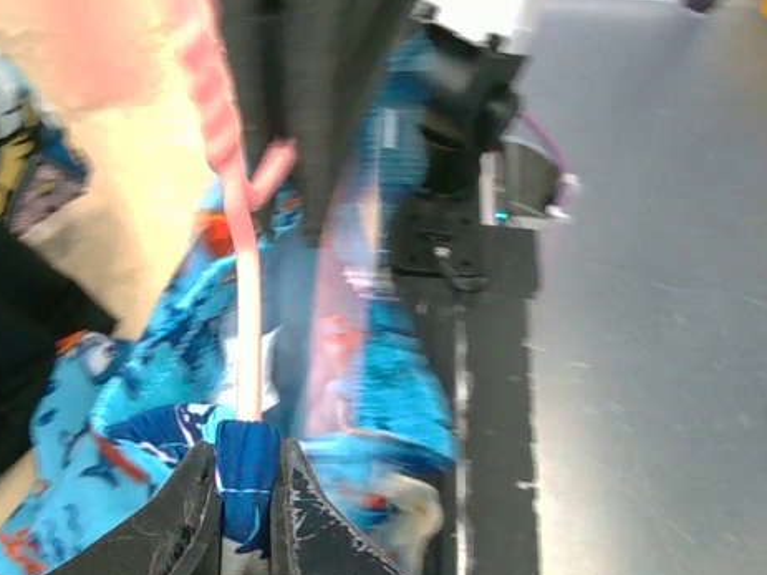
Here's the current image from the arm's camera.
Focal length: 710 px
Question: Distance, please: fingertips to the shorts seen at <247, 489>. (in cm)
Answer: 3.1 centimetres

